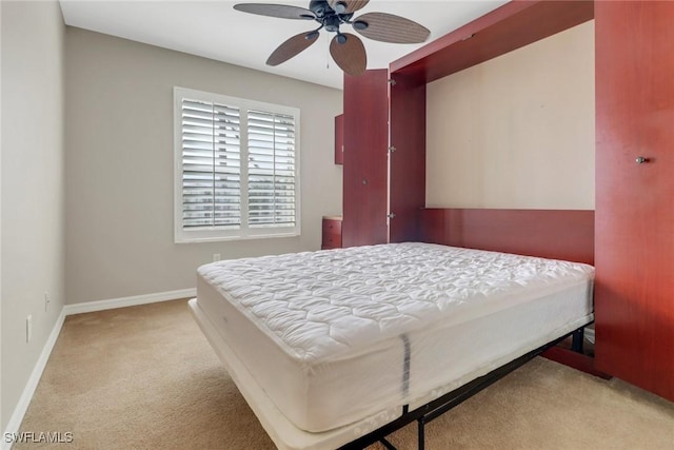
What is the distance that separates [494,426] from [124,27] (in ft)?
13.5

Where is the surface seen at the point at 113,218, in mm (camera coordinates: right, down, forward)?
(-2219, -63, 3270)

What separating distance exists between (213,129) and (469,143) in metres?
2.74

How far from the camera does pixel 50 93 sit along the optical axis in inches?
91.8

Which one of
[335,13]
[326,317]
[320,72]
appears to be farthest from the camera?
[320,72]

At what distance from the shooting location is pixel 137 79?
3.34 m

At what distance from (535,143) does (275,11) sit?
2.18 metres

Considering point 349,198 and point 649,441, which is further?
point 349,198

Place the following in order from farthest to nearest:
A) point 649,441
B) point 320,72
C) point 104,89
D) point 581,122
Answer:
point 320,72
point 104,89
point 581,122
point 649,441

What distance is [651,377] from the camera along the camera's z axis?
64.3 inches

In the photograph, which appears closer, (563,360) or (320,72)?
(563,360)

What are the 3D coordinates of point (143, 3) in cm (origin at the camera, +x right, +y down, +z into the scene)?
(-156, -179, 267)

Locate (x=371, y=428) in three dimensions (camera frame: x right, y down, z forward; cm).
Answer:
(10, 61, 99)

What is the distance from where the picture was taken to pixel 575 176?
2428mm

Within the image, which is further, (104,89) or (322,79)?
(322,79)

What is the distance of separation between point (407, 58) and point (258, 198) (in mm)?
2270

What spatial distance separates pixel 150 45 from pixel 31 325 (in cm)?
287

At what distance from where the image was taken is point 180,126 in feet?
11.7

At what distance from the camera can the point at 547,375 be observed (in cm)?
198

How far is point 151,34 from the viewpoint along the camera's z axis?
3150 millimetres

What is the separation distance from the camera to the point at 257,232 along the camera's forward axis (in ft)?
13.4

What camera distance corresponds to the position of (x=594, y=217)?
81.7 inches

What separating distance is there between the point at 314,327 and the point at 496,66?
2.94 m
